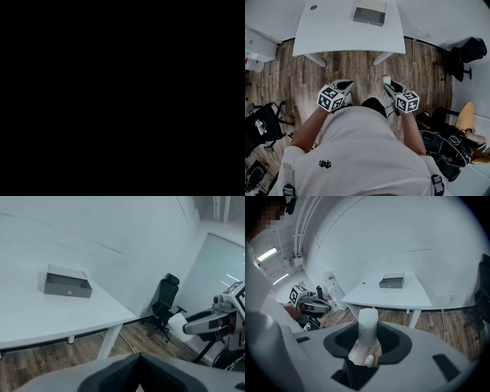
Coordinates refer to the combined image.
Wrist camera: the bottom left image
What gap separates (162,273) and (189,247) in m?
1.040

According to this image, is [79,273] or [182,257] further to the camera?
[182,257]

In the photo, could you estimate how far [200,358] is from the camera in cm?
157.9

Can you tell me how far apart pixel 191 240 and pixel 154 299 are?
1.559 metres

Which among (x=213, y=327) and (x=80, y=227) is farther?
(x=80, y=227)

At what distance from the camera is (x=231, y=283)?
1.385 meters

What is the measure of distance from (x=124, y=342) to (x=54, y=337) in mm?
1254

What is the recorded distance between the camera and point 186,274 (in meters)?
2.013

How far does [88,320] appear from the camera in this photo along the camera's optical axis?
41.8 centimetres

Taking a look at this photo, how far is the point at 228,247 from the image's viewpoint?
56.04 inches

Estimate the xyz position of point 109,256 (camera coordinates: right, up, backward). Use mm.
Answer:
(-126, 346, -980)

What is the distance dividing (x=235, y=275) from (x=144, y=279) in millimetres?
1734

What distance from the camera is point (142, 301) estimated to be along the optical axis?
5.713ft

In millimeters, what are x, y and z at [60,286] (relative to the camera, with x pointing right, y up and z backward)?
(-291, 37, -484)

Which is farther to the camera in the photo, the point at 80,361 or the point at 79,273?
the point at 80,361

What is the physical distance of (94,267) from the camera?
3.072ft

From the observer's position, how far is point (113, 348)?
1.233 meters

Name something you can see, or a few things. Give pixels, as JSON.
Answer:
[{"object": "box", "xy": [67, 284]}]
